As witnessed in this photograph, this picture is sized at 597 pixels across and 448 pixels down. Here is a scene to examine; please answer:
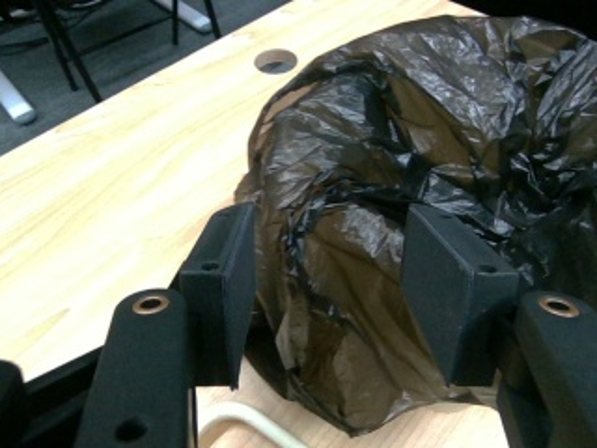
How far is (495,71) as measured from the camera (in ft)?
0.635

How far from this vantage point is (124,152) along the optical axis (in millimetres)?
384

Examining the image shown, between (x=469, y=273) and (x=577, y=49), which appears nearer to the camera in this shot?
(x=469, y=273)

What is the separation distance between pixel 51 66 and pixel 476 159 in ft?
5.803

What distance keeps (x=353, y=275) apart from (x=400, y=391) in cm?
5.3

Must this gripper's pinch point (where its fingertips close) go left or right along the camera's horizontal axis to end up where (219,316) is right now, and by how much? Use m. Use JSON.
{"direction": "left", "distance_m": 0.023}

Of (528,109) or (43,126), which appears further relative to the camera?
(43,126)

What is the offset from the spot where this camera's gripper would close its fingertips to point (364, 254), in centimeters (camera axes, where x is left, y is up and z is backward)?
(-1.6, -0.4, -3.5)

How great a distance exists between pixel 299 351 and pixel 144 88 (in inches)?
14.99

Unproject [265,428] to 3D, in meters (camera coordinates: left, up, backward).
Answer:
(0.019, -0.117, -0.231)

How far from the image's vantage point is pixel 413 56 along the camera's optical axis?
7.35 inches

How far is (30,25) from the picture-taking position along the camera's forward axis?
5.438ft

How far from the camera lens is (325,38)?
0.488 metres

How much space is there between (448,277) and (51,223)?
0.350 meters

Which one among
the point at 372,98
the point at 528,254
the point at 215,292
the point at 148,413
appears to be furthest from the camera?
the point at 372,98

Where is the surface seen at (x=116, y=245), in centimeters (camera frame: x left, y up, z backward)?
(14.6, -1.7, -32.3)

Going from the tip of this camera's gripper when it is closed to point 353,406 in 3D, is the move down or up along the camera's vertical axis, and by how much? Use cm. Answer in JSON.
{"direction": "down", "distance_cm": 6.8}

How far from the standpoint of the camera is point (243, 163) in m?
0.372

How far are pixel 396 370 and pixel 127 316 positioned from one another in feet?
0.393

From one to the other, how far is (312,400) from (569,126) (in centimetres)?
17.7

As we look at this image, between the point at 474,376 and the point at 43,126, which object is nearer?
the point at 474,376

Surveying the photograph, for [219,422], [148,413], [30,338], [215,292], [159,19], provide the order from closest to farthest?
[148,413] → [215,292] → [219,422] → [30,338] → [159,19]

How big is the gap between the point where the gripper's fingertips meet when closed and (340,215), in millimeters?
40

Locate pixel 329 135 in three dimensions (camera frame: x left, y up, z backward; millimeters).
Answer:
(-13, 37, -168)

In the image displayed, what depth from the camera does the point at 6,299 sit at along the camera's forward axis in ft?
0.974

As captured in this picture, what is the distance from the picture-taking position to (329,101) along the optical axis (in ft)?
0.587

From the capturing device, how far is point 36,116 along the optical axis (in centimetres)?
135.3
